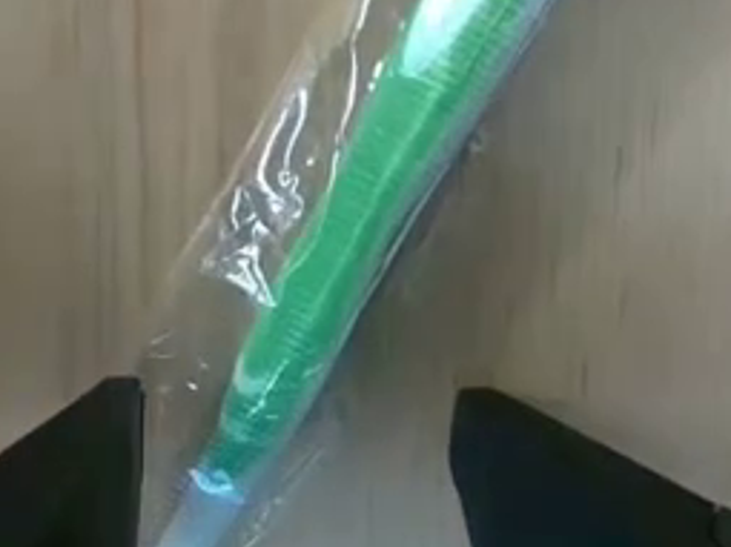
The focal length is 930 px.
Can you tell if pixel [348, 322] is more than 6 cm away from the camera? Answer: yes
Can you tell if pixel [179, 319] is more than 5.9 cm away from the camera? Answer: yes
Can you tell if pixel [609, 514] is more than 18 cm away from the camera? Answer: no
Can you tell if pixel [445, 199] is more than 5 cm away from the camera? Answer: yes
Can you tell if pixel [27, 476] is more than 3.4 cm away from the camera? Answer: yes
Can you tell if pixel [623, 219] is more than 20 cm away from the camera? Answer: no
